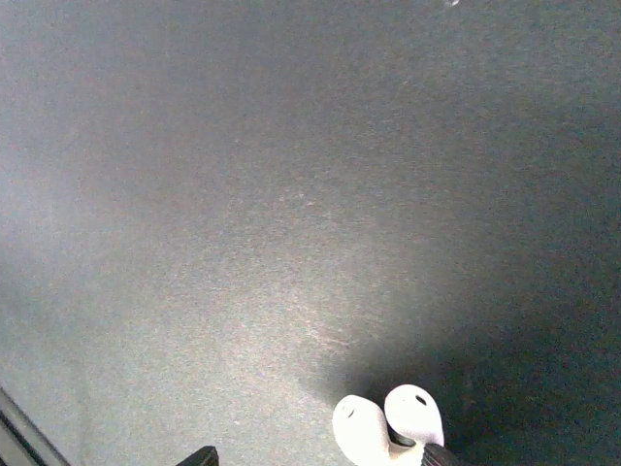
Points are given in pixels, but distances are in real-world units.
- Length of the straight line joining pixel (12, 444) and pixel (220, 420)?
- 7.1 inches
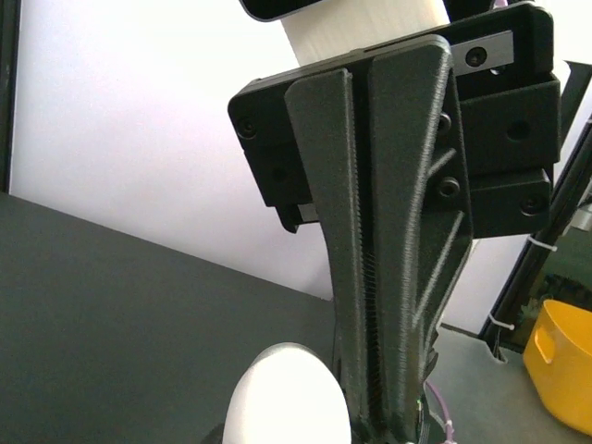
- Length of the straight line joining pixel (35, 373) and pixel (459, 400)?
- 20.6 inches
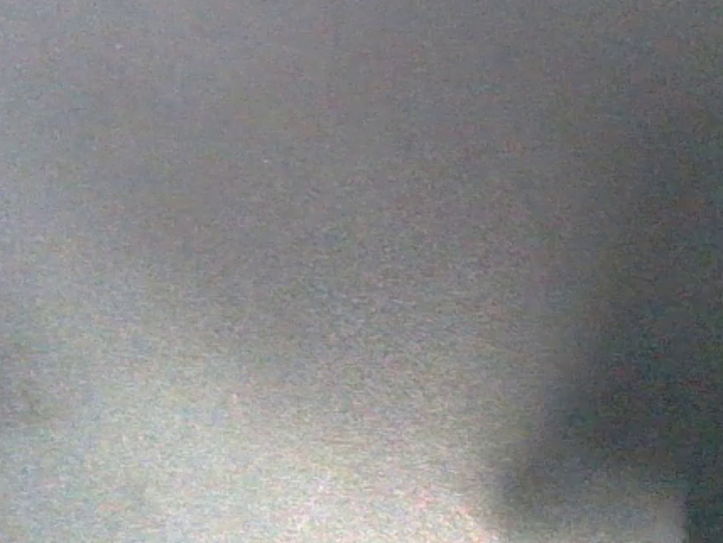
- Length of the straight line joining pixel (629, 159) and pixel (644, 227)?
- 0.5 inches
